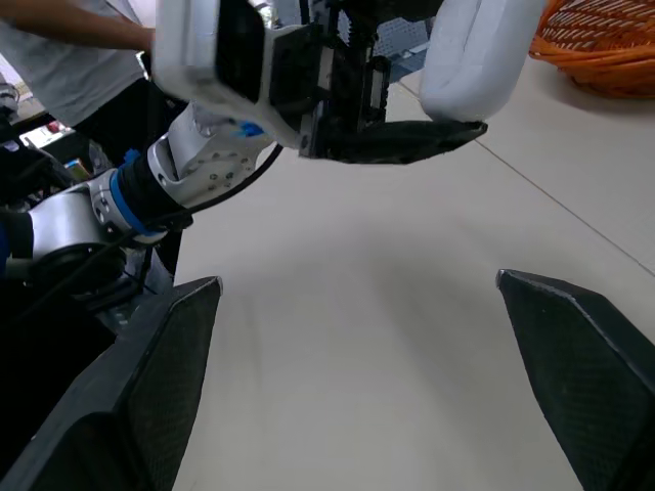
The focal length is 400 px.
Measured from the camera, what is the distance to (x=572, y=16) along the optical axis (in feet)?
1.745

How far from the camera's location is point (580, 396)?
0.232 ft

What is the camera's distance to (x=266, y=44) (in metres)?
0.177

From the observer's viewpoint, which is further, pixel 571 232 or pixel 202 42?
pixel 571 232

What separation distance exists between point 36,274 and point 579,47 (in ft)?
2.167

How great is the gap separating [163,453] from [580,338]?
7.6 centimetres

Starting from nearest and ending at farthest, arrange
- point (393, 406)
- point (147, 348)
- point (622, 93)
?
point (147, 348)
point (393, 406)
point (622, 93)

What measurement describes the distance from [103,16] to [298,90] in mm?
1033

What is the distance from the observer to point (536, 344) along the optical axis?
86mm

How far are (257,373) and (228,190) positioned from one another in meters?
0.152

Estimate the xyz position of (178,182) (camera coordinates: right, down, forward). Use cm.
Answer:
(-11.0, -4.5, 28.8)

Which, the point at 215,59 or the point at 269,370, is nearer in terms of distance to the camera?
the point at 215,59

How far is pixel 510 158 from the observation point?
0.430 metres

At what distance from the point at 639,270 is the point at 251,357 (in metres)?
0.308

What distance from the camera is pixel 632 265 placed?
0.289 metres

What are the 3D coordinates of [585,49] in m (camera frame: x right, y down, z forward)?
(0.335, -0.256, 0.517)

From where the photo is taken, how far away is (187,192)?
295 mm

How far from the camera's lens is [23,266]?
0.298 metres

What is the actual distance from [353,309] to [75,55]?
103.0 cm

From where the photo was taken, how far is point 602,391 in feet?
0.213

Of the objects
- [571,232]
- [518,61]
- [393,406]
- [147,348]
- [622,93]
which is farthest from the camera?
[622,93]

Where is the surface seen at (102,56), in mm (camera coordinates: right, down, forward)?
(-563, -466, 976)

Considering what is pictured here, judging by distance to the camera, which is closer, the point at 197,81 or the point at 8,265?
the point at 197,81
